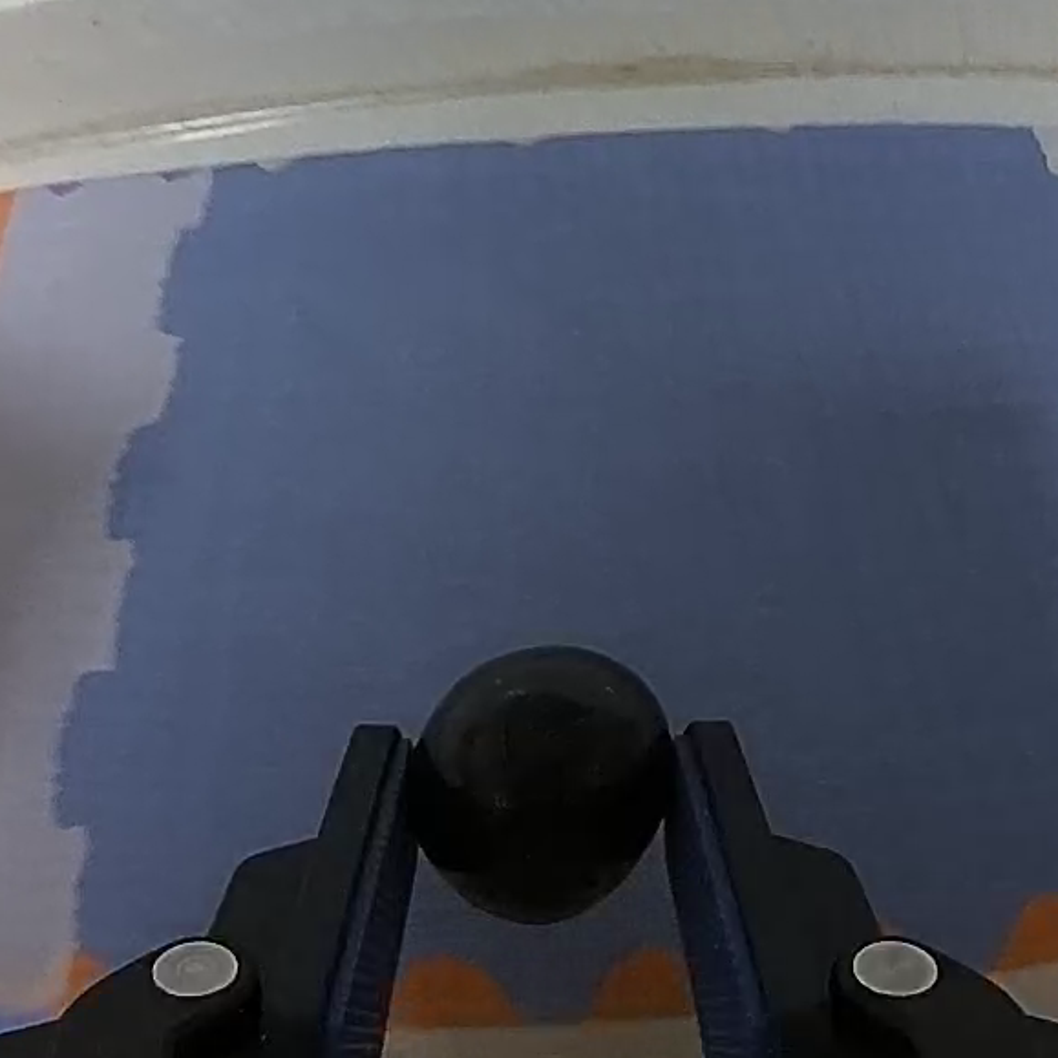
**Estimate the dark round fruit located at (541, 786)'s real width, not how big it looks in the image. Tell me briefly.**
The dark round fruit located at (541, 786) measures 2.5 cm across.

**What is the distance between the camera and the patterned mat located at (708, 443)? Answer in a sentence.**
The depth at the patterned mat located at (708, 443) is 18.9 cm.

